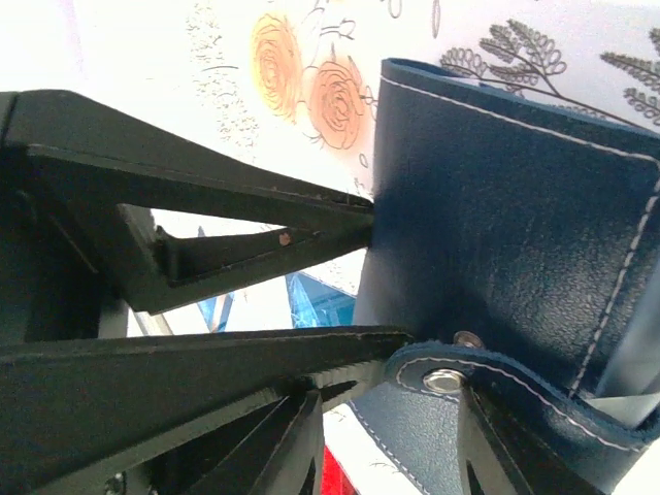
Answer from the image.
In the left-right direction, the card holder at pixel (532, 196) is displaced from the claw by 2 centimeters right.
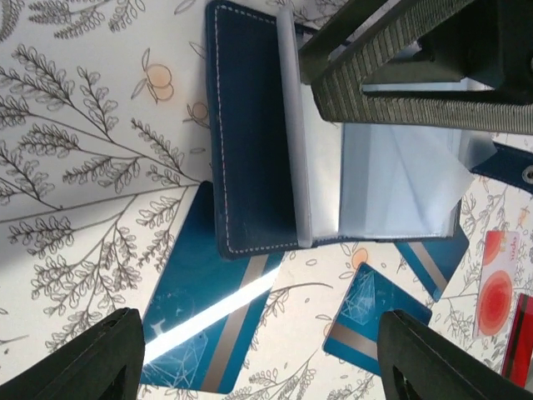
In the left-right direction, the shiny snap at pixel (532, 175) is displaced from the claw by 11 centimeters right.
